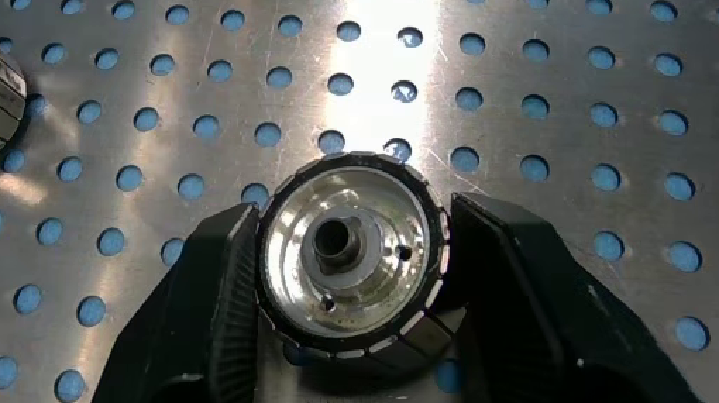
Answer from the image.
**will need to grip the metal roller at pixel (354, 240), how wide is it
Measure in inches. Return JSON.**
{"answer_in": 1.3}

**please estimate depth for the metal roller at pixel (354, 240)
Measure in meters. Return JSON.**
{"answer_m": 0.092}

